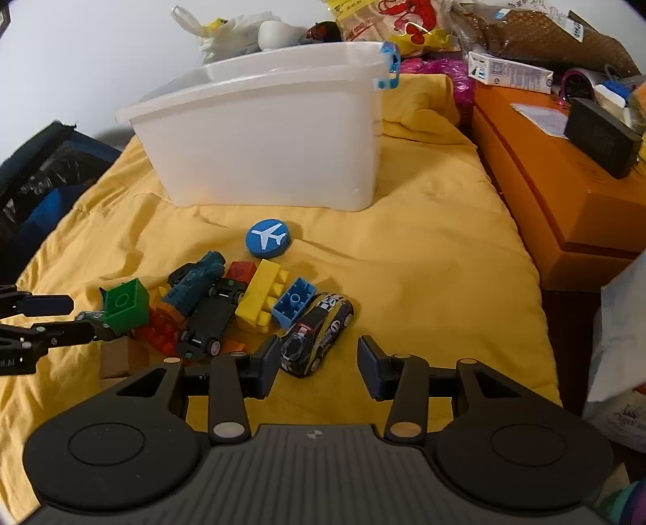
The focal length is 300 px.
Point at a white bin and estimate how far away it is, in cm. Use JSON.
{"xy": [263, 141], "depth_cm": 23.5}
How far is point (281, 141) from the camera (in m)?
0.232
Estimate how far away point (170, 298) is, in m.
0.188
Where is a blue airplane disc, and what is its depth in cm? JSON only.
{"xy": [269, 238], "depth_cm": 25.3}
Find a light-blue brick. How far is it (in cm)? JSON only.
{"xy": [294, 307], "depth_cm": 19.8}
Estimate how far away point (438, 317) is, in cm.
18.8
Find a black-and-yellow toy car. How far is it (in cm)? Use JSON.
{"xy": [317, 335], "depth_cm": 18.3}
